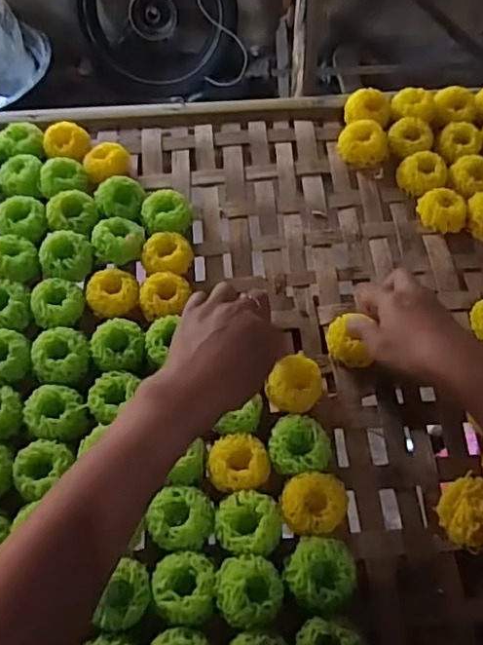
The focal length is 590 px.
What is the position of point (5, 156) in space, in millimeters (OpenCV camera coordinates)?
(-260, -183, 651)

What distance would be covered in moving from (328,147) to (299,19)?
1.027m

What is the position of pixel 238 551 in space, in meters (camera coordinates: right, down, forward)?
(-0.002, 0.175, 0.453)

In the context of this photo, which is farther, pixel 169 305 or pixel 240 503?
pixel 169 305

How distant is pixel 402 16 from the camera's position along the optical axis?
2.109 meters

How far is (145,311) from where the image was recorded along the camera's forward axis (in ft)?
1.827

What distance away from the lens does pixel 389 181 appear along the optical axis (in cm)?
64.4

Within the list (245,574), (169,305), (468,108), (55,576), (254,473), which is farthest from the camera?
(468,108)

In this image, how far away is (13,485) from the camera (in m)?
0.483

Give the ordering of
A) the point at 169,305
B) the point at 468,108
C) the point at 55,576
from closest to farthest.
the point at 55,576 → the point at 169,305 → the point at 468,108

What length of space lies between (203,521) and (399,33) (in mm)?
2180

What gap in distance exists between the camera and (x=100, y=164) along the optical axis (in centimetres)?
63.0

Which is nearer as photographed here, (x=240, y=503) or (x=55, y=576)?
(x=55, y=576)

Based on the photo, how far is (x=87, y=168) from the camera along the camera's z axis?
630 millimetres

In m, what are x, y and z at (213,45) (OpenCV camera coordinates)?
(-0.095, -0.952, 2.005)

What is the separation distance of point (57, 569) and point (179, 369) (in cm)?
14.1

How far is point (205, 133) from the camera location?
679mm

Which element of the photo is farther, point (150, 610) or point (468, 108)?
point (468, 108)

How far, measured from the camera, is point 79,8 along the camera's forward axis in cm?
199.2

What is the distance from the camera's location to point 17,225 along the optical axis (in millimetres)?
594

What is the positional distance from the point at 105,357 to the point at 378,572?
0.289 metres

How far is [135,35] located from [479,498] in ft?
6.576

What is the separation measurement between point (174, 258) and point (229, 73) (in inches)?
66.03
